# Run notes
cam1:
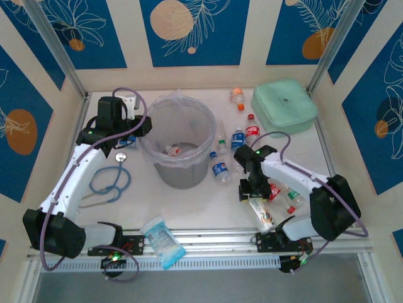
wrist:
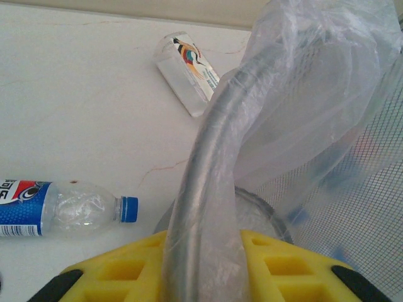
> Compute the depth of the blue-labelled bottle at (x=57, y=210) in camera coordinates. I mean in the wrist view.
roughly 255 millimetres
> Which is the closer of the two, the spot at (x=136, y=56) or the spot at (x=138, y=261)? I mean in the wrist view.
the spot at (x=138, y=261)
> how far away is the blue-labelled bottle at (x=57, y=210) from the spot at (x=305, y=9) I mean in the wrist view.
roughly 275 millimetres
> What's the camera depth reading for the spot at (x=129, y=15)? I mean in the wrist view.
roughly 457 millimetres
